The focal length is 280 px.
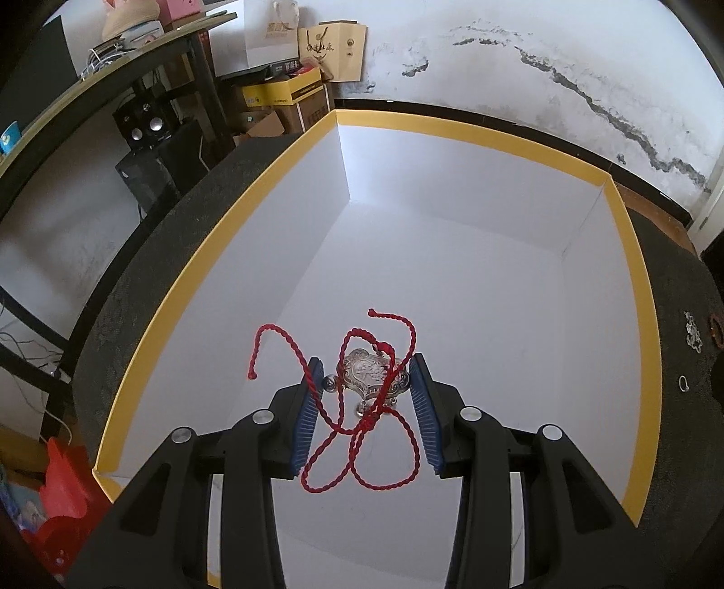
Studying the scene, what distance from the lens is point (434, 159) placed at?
0.212 metres

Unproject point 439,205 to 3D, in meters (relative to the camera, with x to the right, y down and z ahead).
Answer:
(0.074, -0.085, 0.253)

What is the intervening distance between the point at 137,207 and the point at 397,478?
132.7 centimetres

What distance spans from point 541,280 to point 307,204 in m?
0.218

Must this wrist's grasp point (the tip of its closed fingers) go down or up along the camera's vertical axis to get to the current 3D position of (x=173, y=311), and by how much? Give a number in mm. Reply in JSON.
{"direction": "up", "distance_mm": 26}

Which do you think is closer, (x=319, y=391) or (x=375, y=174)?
(x=319, y=391)

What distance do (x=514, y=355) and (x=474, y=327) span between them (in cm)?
3.9

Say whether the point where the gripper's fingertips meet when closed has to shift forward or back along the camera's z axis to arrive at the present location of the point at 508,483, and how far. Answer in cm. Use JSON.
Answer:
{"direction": "back", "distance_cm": 8.2}

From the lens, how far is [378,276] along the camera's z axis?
23.5 centimetres

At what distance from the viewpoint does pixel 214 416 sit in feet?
0.532

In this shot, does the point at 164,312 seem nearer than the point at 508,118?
Yes

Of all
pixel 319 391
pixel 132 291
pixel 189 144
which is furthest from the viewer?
pixel 189 144

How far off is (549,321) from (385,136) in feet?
0.692

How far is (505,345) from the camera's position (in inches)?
7.59

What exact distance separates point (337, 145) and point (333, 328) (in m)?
0.162

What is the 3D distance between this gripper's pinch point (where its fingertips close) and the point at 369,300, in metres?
0.098

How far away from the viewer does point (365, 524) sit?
136 mm

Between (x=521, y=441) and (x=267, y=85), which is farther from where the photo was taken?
(x=267, y=85)

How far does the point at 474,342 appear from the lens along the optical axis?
0.646ft

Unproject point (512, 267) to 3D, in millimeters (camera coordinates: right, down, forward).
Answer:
(137, -24, 227)

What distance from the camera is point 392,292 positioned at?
22.6cm

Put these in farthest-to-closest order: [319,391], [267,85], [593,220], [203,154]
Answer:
1. [267,85]
2. [203,154]
3. [593,220]
4. [319,391]

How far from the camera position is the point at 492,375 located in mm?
182

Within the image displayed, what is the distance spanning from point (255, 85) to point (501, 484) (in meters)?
1.340

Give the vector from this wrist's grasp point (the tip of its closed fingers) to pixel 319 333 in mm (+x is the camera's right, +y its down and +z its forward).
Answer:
(-33, -4, 82)

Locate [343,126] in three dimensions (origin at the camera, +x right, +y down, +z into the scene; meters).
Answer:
(-0.017, -0.147, 0.213)

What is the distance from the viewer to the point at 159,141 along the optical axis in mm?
616
